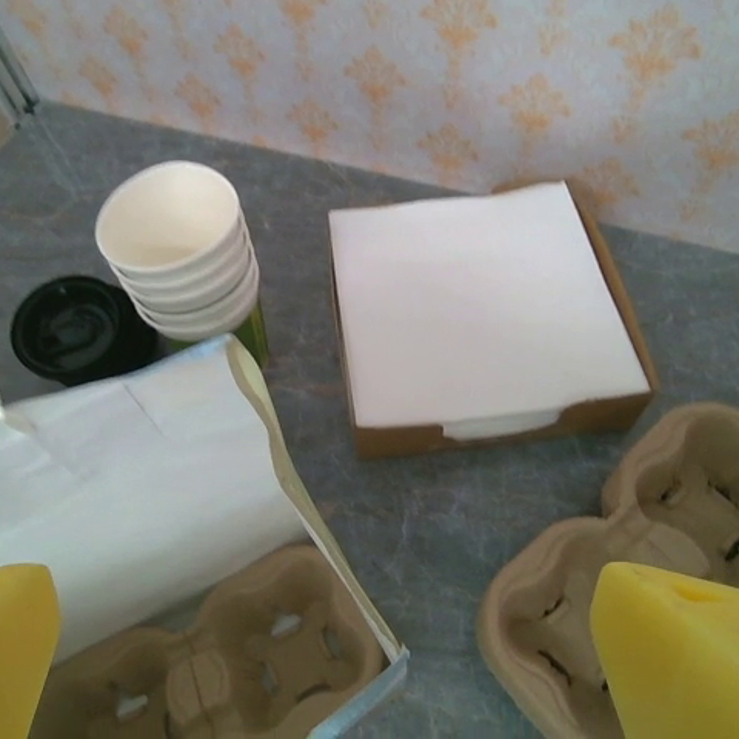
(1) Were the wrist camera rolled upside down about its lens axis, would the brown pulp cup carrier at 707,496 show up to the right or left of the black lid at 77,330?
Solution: left
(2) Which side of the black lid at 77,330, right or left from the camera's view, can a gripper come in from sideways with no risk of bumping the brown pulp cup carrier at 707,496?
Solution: left
